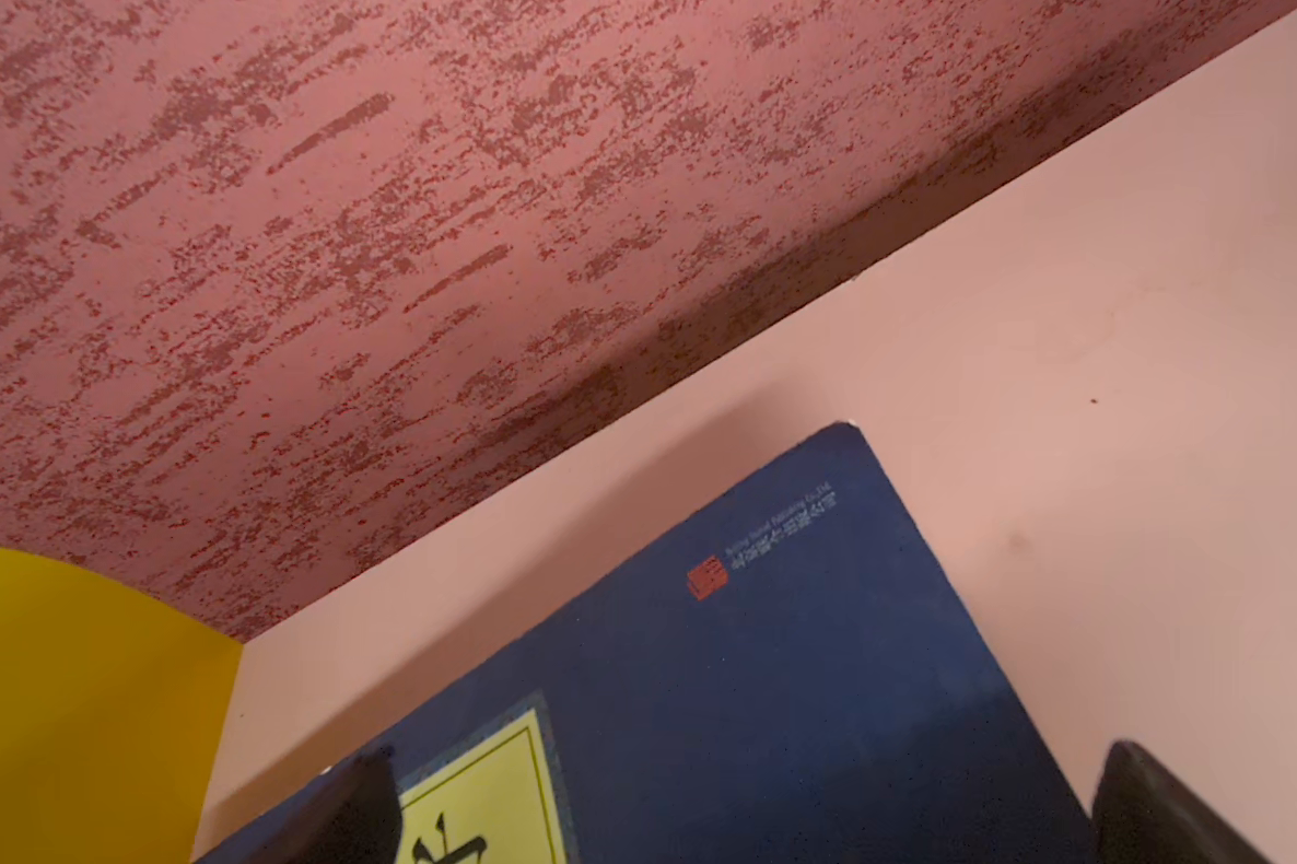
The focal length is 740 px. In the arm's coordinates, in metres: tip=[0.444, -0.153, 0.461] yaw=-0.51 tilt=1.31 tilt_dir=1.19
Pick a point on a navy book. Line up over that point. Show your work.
Navy book: pixel (785, 646)
Going straight down, the gripper lands at: (802, 845)
Offset right in the picture ≈ 0.001 m
Offset up in the picture ≈ 0.026 m
Picture right, in the arm's axes = (cos(yaw), sin(yaw)) = (cos(-0.51), sin(-0.51)) = (0.873, -0.488)
Picture up, in the arm's axes = (-sin(yaw), cos(yaw)) = (0.488, 0.873)
Move = offset right * picture right + offset up * picture up = 0.001 * (0.873, -0.488) + 0.026 * (0.488, 0.873) = (0.014, 0.022) m
Target = tip + move = (0.444, -0.153) + (0.014, 0.022) = (0.458, -0.131) m
Length of the move = sqrt(0.014^2 + 0.022^2) = 0.026 m
Lined up before the move (within 0.02 m)? 0.026 >= 0.02, so no
